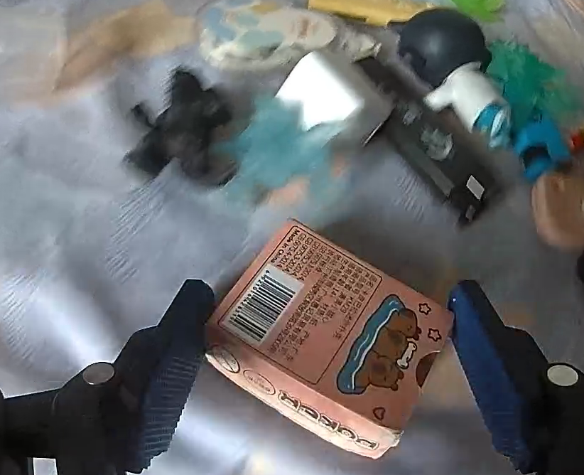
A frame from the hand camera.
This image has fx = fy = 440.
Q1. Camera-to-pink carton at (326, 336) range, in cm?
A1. 10.7

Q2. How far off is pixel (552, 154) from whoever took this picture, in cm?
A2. 16.1

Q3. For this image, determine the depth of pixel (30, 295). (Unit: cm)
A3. 11.8

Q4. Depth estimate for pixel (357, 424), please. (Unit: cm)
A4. 9.9

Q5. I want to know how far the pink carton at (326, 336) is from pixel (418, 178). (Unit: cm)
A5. 8.0

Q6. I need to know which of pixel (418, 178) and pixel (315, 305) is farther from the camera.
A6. pixel (418, 178)

